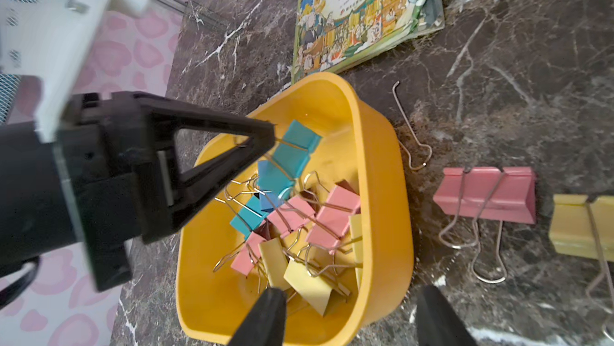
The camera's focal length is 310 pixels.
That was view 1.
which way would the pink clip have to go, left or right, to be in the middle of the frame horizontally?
Left.
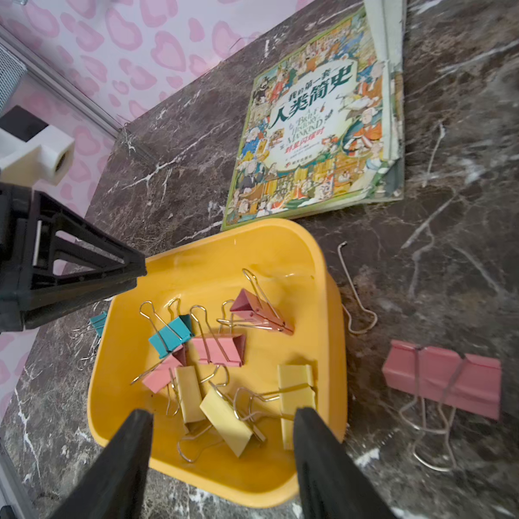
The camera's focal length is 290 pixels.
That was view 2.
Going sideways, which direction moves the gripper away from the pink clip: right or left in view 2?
Left.
